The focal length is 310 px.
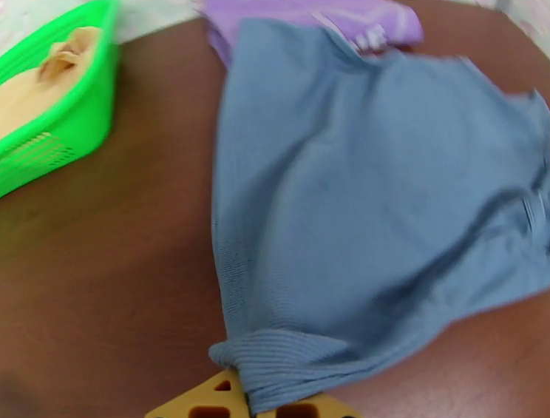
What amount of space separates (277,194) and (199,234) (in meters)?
0.068

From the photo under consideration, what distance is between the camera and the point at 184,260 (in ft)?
0.756

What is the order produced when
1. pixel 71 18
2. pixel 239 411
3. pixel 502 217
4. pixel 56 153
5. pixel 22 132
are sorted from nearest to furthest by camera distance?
pixel 239 411
pixel 22 132
pixel 502 217
pixel 56 153
pixel 71 18

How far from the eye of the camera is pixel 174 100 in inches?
12.21

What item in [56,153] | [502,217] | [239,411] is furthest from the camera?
[56,153]

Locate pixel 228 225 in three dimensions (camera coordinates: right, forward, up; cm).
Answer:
(-3.4, 23.0, -1.2)

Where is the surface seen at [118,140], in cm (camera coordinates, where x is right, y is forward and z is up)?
(-16.3, 29.1, 7.3)

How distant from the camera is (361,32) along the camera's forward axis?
0.986 feet

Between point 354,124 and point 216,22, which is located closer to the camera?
point 354,124

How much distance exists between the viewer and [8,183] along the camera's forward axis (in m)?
0.248

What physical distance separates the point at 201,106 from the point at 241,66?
0.058m

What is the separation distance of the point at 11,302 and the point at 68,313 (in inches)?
3.61

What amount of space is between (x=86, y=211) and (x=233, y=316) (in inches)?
6.89

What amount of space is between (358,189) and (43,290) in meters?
0.296

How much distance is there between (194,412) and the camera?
0.208ft

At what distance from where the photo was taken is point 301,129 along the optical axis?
266 mm

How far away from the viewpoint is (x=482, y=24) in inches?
15.47

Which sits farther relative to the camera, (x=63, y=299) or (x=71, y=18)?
(x=71, y=18)

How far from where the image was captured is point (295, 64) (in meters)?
0.289

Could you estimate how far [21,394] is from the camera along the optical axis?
0.174 m

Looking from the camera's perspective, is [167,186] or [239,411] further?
[167,186]

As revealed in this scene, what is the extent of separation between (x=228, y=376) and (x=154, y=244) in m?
0.181

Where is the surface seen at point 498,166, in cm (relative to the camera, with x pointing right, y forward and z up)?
(22.3, 24.3, 4.4)
